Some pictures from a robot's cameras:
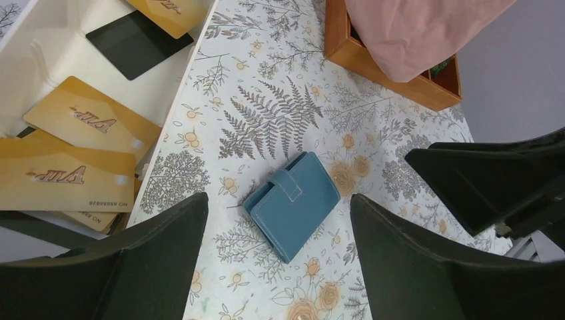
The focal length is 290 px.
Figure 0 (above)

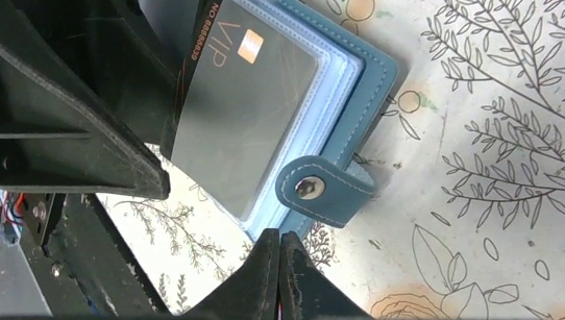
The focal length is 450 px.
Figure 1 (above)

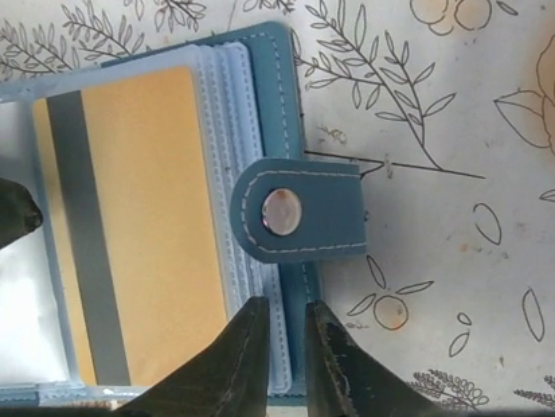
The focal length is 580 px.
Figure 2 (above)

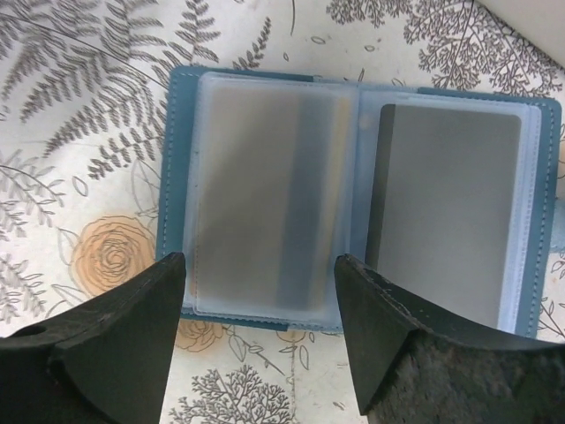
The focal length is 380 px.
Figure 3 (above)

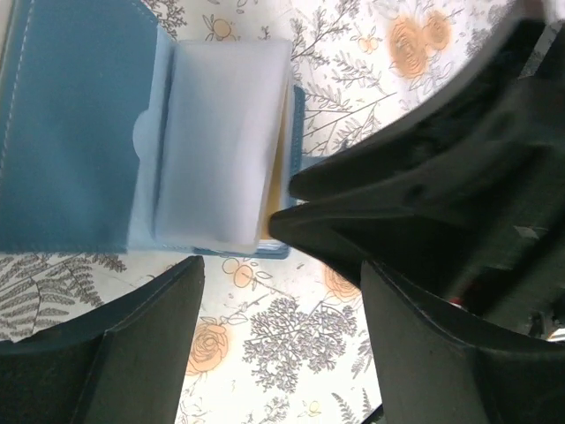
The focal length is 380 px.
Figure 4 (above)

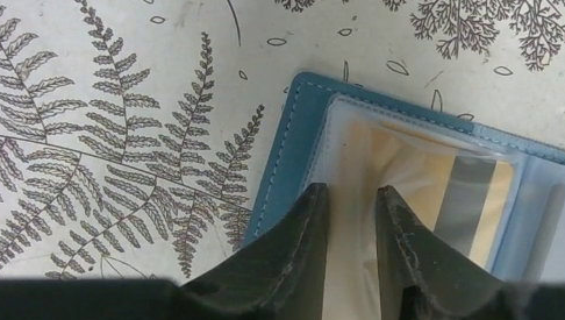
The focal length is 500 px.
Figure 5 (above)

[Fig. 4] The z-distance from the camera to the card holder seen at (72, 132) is 123 mm.
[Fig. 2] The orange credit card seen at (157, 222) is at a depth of 158 mm.
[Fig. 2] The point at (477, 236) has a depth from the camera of 141 mm.
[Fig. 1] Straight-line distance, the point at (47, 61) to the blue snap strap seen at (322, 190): 110 mm.
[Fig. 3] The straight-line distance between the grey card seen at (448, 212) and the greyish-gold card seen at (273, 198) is 69 mm.
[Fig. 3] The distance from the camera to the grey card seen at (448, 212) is 153 mm.
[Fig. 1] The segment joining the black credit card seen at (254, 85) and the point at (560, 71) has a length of 105 mm.
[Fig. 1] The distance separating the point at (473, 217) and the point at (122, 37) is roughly 166 mm.
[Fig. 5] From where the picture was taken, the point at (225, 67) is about 159 mm away.
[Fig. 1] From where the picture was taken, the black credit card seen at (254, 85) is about 183 mm away.
